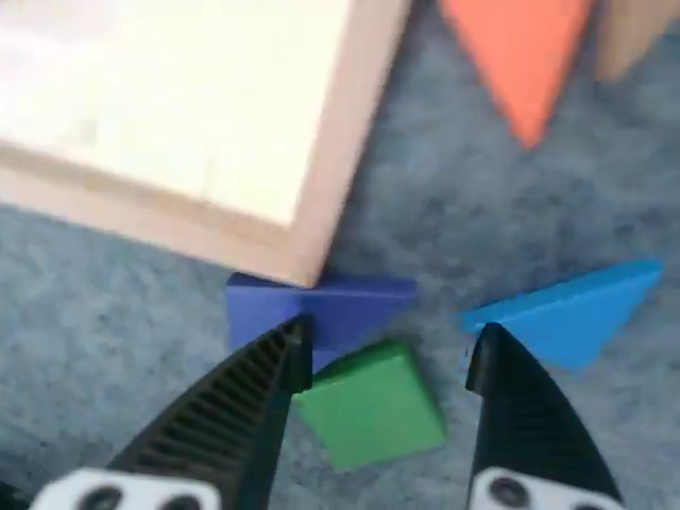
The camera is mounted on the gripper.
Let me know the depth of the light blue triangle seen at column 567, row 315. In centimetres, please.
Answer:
Looks like 12.1 centimetres.
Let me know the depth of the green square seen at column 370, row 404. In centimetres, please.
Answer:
Looks like 13.7 centimetres.
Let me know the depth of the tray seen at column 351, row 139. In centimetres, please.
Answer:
Looks like 9.9 centimetres.
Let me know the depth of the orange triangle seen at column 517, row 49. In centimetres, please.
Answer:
Looks like 9.1 centimetres.
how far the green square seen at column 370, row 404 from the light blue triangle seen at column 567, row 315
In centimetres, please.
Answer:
Close to 5.8 centimetres.
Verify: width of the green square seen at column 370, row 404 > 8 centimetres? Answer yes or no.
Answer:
No.
